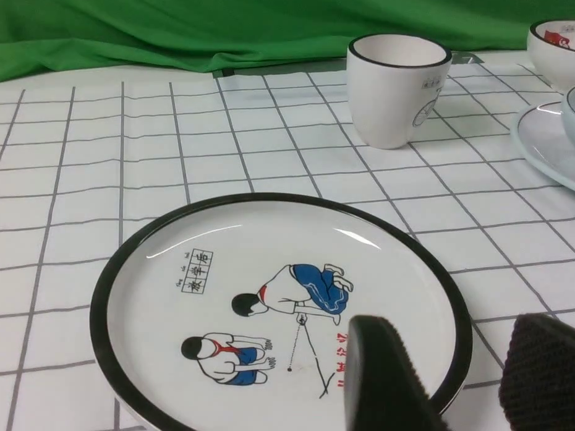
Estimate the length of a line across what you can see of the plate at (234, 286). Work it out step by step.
Actual span ≈ 19.1 cm
Opposite edges: (90, 311), (467, 311)
Span in pixels = 467 - 90 = 377 px
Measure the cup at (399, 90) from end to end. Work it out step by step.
Actual span ≈ 9.4 cm
Opposite edges: (399, 34), (399, 146)
Span in pixels = 146 - 34 = 112 px
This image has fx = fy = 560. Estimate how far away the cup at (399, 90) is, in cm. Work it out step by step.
Depth = focal length · actual span / span in pixels = 560 · 9.4 / 112 = 47.0 cm
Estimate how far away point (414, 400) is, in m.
0.08
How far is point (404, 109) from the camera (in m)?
0.43
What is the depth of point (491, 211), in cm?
39.7
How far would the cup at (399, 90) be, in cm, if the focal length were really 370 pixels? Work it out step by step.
Depth = focal length · actual span / span in pixels = 370 · 9.4 / 112 = 31.1 cm
